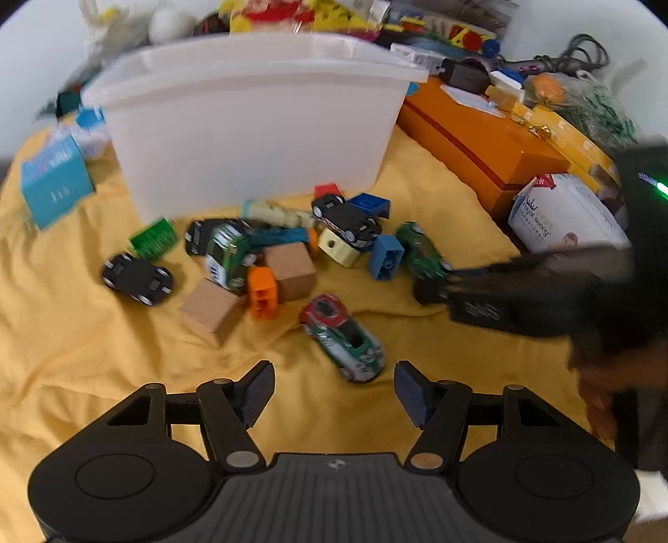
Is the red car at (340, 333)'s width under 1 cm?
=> no
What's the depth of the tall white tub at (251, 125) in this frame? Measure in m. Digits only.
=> 0.200
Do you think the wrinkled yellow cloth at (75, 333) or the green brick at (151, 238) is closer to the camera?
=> wrinkled yellow cloth
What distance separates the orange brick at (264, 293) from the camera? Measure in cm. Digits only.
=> 19.6
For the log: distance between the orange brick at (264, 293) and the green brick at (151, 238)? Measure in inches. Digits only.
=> 4.4
